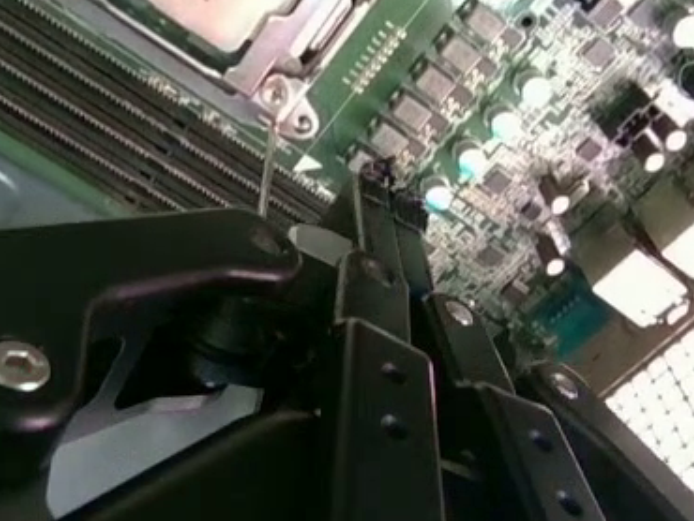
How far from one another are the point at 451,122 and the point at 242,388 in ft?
0.427

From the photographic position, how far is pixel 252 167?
8.85 inches

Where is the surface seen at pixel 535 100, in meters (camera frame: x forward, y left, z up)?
(0.208, -0.052, 0.045)

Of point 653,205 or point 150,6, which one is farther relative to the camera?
point 653,205

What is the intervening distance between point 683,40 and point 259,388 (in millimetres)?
154

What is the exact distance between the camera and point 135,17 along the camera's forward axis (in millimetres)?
199

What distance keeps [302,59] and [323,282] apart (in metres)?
0.105

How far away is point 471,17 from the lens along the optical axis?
0.196 metres

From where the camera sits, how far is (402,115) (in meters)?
0.210

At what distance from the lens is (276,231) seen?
117 mm

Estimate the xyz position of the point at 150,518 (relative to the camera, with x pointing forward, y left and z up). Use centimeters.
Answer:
(6.7, 1.8, -2.4)

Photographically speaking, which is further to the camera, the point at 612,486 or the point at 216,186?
the point at 216,186

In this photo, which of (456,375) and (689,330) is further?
(689,330)

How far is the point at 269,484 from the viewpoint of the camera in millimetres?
77

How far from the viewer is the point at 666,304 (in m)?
0.216

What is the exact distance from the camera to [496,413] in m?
0.098

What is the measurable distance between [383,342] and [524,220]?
14.7 centimetres

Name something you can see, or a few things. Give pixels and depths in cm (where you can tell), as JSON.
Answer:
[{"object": "cpu cover", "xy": [344, 6], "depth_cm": 19.6}, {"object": "thin wire locking lever", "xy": [267, 163]}]
